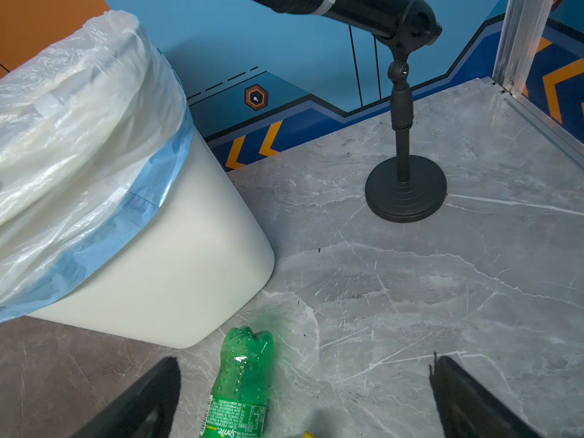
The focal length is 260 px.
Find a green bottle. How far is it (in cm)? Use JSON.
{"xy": [233, 423], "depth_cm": 24.4}
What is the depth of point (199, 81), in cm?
44.7
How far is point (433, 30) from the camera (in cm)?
24.0
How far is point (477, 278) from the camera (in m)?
0.295
